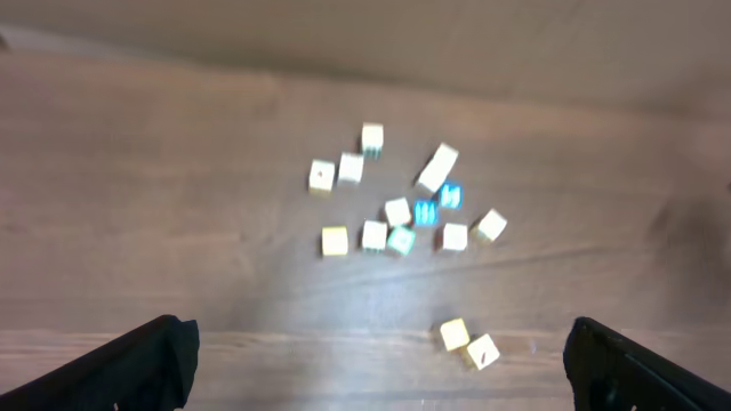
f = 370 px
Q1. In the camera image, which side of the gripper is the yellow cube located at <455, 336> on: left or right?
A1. right

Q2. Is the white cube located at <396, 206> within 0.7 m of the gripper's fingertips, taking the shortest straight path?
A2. yes

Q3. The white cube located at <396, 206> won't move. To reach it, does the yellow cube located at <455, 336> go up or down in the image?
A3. up

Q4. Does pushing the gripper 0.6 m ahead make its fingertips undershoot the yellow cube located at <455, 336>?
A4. no

